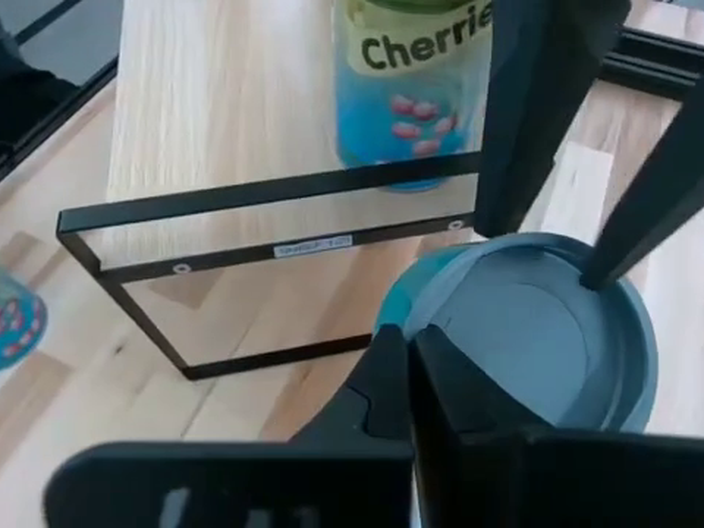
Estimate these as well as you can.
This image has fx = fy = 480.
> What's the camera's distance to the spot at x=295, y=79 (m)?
0.272 m
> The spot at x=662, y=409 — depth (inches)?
12.7 in
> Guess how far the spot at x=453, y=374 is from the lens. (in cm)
7.8 cm
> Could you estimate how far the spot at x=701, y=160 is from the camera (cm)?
8.4 cm
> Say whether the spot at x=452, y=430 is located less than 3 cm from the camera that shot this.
No
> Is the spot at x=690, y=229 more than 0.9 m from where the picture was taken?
No
